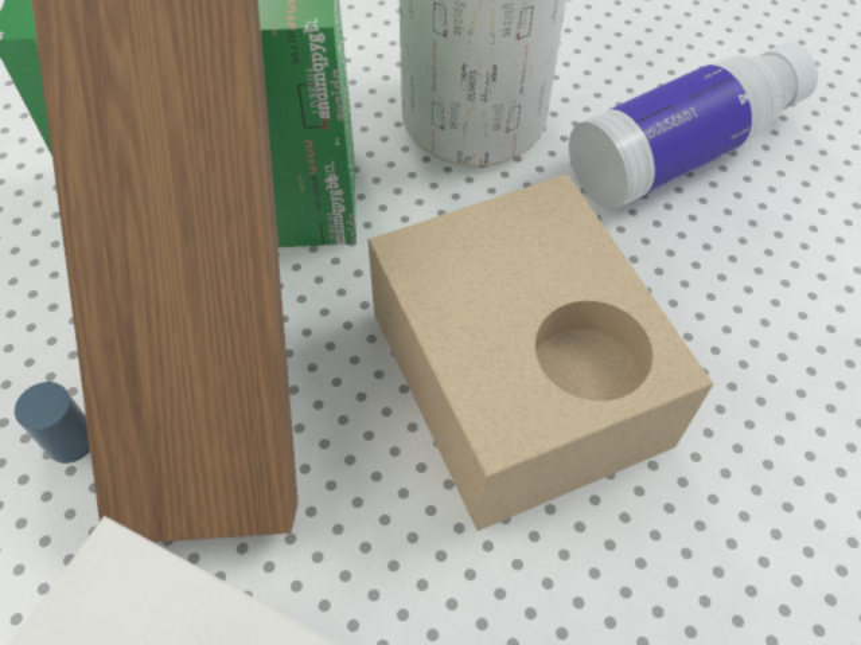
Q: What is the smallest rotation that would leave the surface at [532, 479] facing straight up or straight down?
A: 90 degrees
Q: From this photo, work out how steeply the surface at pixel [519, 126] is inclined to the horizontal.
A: 90 degrees
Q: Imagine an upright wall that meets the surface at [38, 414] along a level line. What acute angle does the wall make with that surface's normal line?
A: 0 degrees
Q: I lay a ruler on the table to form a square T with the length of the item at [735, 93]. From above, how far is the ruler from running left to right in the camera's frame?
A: 58 degrees
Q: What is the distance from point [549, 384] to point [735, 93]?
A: 19 cm
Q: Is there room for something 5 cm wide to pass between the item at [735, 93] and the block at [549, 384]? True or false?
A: false
